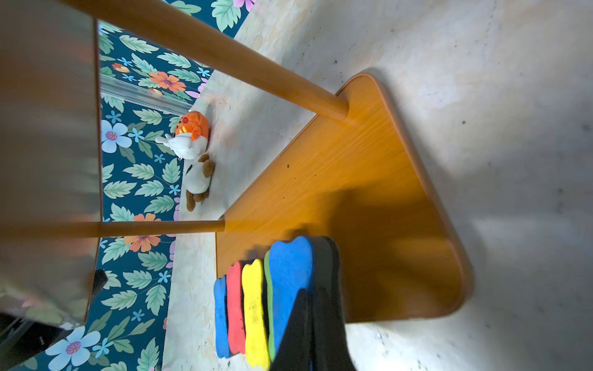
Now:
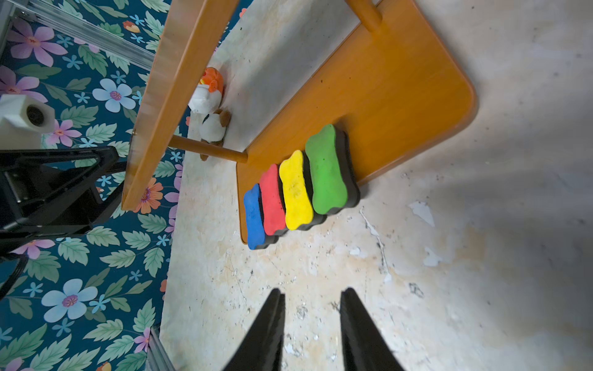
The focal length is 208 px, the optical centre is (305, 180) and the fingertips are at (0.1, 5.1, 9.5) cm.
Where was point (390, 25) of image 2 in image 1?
[357, 122]
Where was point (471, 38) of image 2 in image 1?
[462, 169]
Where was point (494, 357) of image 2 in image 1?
out of view
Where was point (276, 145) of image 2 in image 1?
[248, 225]
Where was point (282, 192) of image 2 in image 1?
[243, 307]
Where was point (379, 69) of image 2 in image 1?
[345, 177]
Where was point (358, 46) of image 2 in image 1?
[323, 136]
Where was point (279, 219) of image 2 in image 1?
[241, 341]
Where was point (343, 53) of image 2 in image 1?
[309, 139]
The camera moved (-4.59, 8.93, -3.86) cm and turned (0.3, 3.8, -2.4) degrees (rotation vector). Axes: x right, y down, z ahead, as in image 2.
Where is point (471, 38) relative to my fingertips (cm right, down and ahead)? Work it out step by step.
Match in image 1: (462, 169)
Lens distortion: small
Without the rotation = (462, 169) rotated by (-0.3, -3.8, 2.4) degrees = (442, 177)
Shift in y = 177 − 38 = 139 px
Pixels from centre = 177 − 180 = -3 px
Depth = (focal length × move down − pixels from centre × move ahead) / shift = (208 × 8.93 − (-3) × (-3.86)) / 139 = (1857.44 − 11.58) / 139 = 1845.86 / 139 = 13.3 cm
Right of the camera ≈ 10.6 cm
Down from the camera ≈ -8.5 cm
Offset = (right, down, depth) − fingertips = (10.6, -8.5, 13.3) − (0.1, 5.1, 9.5) = (10.5, -13.6, 3.8) cm
Between the fingers? no
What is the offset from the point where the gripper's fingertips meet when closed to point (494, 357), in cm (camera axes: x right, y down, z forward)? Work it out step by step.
Match in image 1: out of view, so can't triangulate
Depth by eye ≈ 11.1 cm
Right of the camera ≈ 10.1 cm
Down from the camera ≈ 8.9 cm
Offset = (right, down, depth) − fingertips = (10.1, 8.9, 11.1) − (0.1, 5.1, 9.5) = (10.0, 3.8, 1.6) cm
Between the fingers? no
